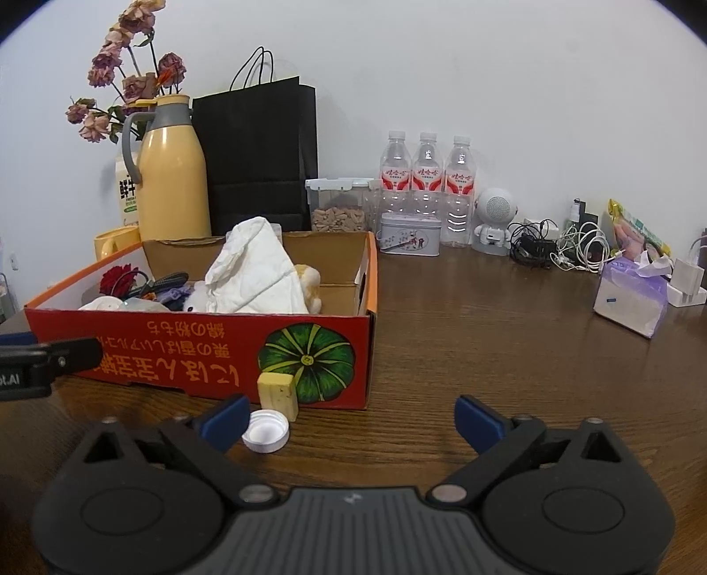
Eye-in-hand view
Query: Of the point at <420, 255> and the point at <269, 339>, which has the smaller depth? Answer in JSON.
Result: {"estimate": "point at <269, 339>"}
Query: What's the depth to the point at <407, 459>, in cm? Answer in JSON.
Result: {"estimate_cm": 17.5}
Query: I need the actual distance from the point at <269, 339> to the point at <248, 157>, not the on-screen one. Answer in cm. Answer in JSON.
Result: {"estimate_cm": 50.1}
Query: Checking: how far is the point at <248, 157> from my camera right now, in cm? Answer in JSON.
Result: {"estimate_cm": 54.4}
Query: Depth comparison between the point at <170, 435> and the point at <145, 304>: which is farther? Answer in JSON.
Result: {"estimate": "point at <145, 304>"}
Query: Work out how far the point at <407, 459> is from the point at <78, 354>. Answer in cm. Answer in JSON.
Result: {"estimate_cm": 19.8}
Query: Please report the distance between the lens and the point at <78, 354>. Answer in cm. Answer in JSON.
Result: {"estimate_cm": 13.4}
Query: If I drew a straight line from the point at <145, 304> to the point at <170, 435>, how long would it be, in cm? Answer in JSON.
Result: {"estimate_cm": 19.3}
